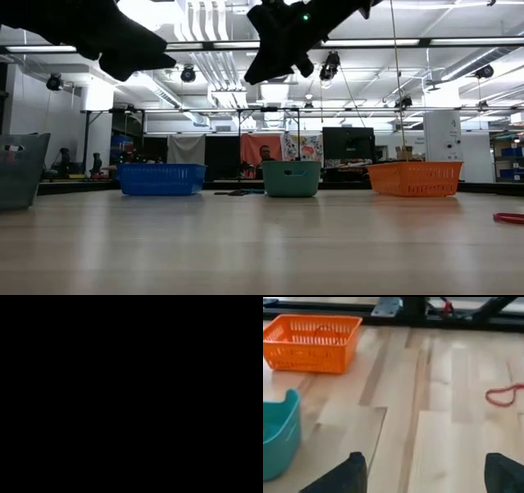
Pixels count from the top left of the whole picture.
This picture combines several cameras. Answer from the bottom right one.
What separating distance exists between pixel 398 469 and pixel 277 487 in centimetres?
12.9

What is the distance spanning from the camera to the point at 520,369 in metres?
0.510

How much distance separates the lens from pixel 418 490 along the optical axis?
0.314 metres

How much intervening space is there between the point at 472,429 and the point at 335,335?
0.308 m

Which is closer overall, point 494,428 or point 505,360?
point 494,428

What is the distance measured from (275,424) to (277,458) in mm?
85

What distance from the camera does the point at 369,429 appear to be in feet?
1.287

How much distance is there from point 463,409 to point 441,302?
1.124ft

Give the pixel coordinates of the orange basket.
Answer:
(308,341)

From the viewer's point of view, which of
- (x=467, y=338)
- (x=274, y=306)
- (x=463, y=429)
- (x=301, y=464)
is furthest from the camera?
(x=274, y=306)

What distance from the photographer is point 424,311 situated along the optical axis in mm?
651

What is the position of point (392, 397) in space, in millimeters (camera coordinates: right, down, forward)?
(-2, 4, 450)

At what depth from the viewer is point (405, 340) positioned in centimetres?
60.5

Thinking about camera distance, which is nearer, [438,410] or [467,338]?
[438,410]

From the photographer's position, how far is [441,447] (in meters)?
0.366

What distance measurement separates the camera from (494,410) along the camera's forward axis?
42.1cm

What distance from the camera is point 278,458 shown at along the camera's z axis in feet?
1.031

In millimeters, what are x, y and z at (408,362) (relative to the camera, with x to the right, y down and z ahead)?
(25, -54, 534)
